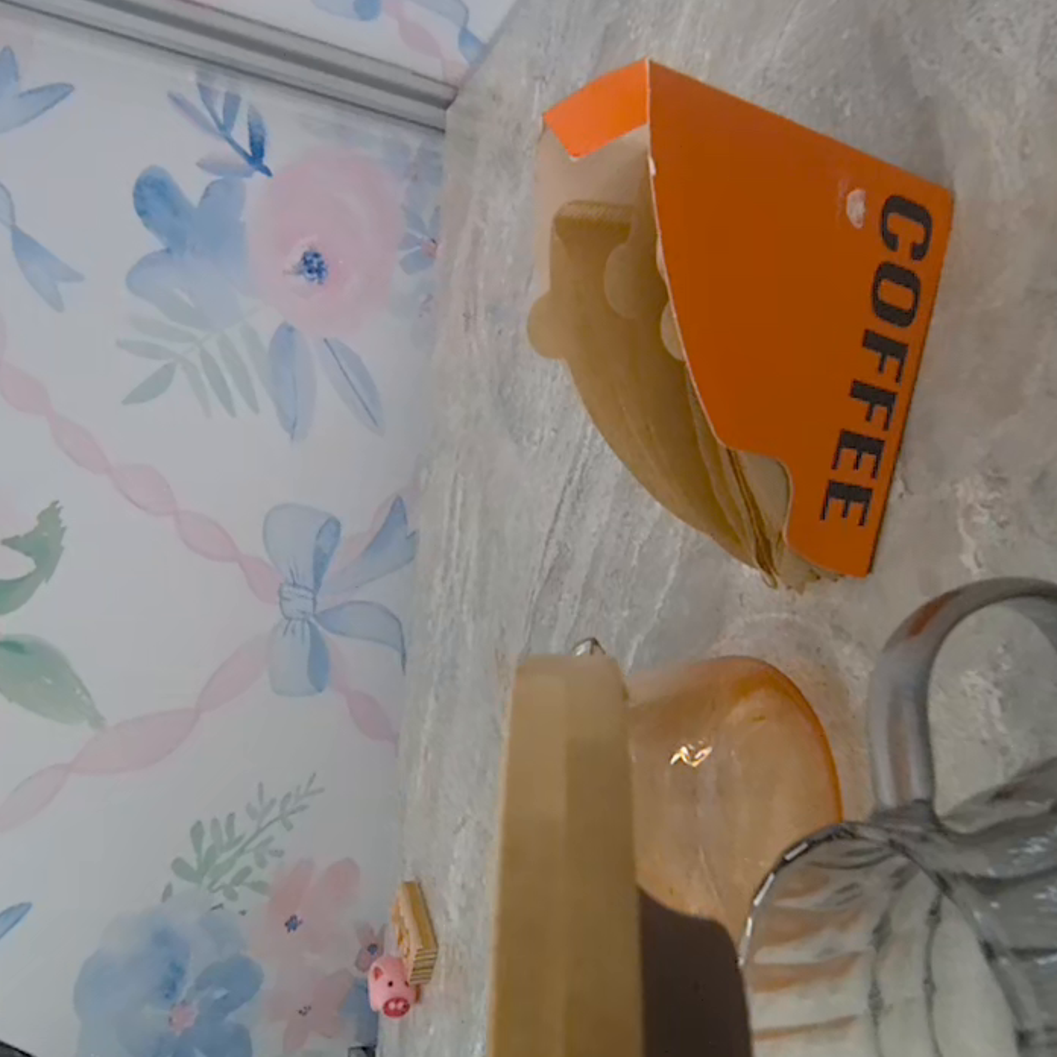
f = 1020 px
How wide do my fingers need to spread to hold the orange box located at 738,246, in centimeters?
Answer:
11.5 cm.
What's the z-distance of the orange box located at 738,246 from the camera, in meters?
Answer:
0.262 m.
